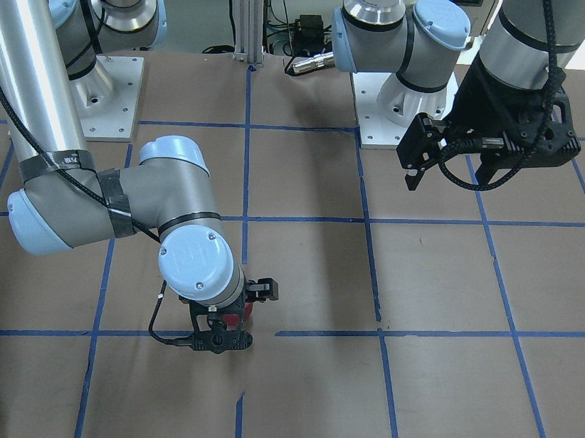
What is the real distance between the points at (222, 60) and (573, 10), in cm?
93.5
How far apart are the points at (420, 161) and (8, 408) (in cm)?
70.9
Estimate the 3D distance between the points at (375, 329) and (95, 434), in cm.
48.4
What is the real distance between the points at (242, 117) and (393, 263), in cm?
46.9
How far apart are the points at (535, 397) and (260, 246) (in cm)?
54.0
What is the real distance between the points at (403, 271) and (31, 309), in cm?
67.1
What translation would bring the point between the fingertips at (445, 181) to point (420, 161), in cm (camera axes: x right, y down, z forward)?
-4.5, -1.4, -5.6
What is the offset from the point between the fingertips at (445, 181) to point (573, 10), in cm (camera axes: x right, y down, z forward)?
2.1, -9.2, -23.0
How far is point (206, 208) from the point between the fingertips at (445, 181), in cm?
28.9
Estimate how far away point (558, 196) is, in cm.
103.7
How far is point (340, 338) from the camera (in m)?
0.860
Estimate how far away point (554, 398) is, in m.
0.825
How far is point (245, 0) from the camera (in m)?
1.055
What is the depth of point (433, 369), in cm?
83.6
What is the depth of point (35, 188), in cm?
53.8
